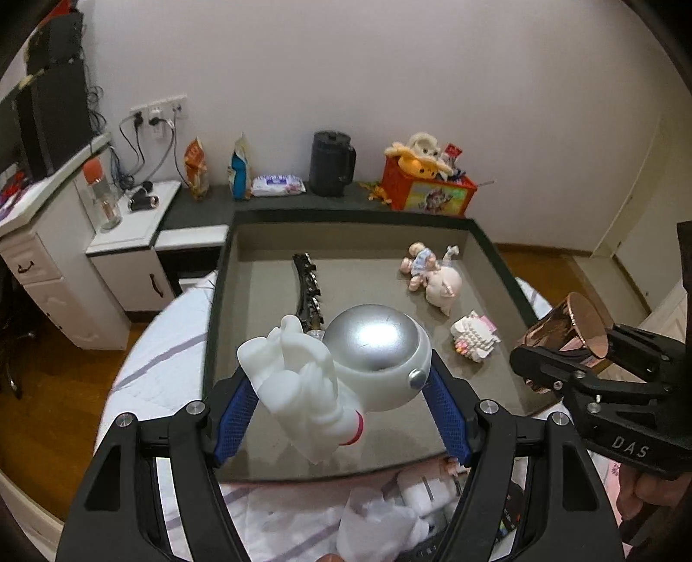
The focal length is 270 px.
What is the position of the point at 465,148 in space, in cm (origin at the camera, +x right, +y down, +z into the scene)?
(57.7, -62.0, 100.9)

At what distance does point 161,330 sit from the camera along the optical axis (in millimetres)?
211

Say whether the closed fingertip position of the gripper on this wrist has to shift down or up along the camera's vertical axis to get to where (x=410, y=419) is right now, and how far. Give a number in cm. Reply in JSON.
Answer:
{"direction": "down", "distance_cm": 7.3}

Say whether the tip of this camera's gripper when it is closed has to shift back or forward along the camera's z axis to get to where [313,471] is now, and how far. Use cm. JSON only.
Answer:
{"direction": "forward", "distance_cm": 2.4}

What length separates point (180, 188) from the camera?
0.90 m

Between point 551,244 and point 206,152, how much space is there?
2.43m

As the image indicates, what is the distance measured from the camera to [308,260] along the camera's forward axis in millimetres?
270

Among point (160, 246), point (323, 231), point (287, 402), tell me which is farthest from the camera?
point (160, 246)

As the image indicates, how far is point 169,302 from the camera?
88.2 centimetres

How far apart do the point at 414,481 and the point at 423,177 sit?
0.88 meters

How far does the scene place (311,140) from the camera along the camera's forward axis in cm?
90.7

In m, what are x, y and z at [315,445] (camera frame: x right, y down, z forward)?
(-0.009, 0.058, 0.083)

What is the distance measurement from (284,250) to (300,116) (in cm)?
79.4

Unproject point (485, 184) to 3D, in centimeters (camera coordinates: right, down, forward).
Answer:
(76.3, -52.1, 117.9)

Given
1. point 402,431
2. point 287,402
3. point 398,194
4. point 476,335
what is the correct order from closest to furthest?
1. point 287,402
2. point 402,431
3. point 476,335
4. point 398,194

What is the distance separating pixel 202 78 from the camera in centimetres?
61.9

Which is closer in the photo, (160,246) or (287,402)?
(287,402)

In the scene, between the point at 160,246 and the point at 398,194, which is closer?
the point at 160,246

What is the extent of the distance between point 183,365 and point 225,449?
0.16m

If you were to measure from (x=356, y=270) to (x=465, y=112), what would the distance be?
105.5 centimetres

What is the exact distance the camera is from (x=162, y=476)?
127mm

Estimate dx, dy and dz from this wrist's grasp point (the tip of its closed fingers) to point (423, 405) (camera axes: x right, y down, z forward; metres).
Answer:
(0.070, 0.065, 0.066)

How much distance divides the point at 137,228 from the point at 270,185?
509mm

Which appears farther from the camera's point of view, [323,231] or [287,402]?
[323,231]

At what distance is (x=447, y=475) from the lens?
149 mm

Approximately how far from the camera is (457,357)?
0.23 meters

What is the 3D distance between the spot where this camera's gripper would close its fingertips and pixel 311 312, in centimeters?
10.0
